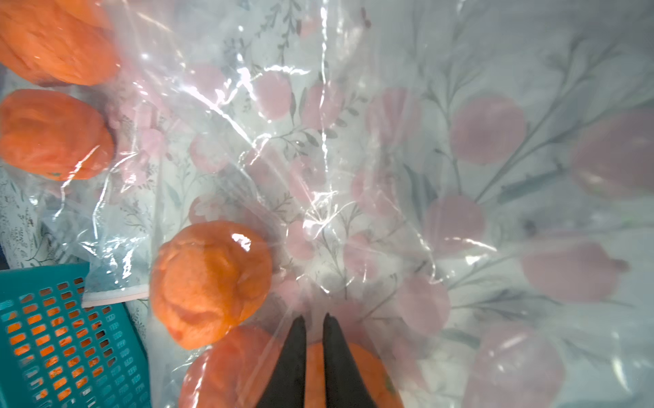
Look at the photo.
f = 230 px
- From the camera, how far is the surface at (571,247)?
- 9.7 centimetres.
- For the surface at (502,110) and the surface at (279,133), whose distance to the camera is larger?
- The surface at (279,133).
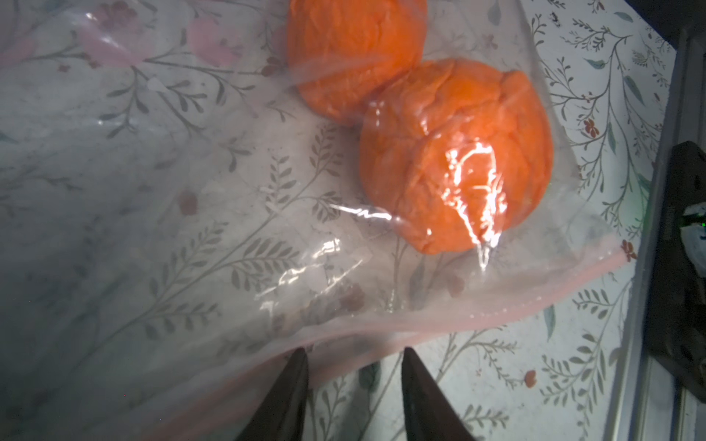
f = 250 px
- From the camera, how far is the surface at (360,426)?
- 10.0 centimetres.
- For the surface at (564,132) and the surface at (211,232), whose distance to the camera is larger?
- The surface at (564,132).
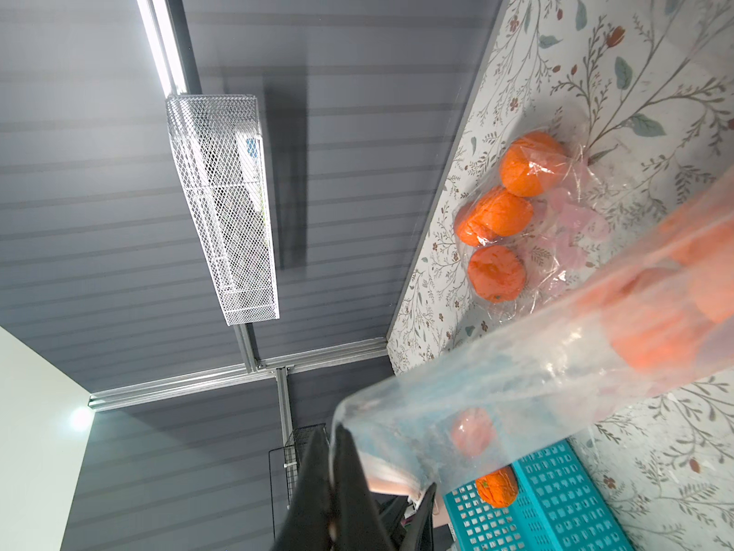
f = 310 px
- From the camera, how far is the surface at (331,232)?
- 68.6 centimetres.
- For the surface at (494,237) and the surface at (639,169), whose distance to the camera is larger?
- The surface at (494,237).
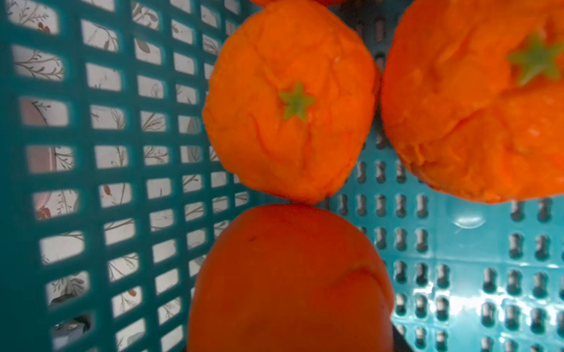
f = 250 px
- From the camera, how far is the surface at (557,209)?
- 9.7 centimetres.
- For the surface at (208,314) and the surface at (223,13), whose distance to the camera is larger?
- The surface at (223,13).
